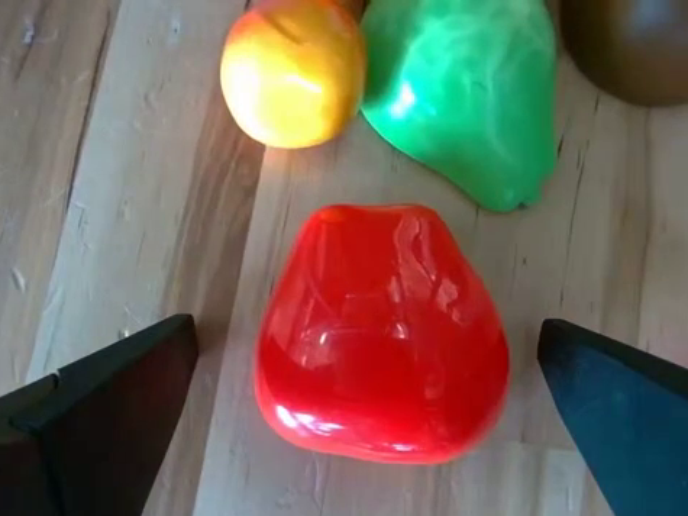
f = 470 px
[request] If the green fruit at [472, 94] is pushed straight away from the yellow-orange fruit at [291, 73], which way does the green fruit at [472, 94] slide in the image, right or left?
[reply] right
[request] Which direction would be a mistaken instruction for sliding from the yellow-orange fruit at [291, 73] over to the green fruit at [472, 94] in this image, right or left?
[reply] left
[request] Sweeping a ruler's edge top-to-bottom across the picture, which object does it meet first, the glossy red fruit at [383, 331] or the yellow-orange fruit at [291, 73]?
[reply] the yellow-orange fruit
[request] After turning the picture upside down, would the glossy red fruit at [383, 331] end up nearer the top edge than the green fruit at [472, 94]?
[reply] yes
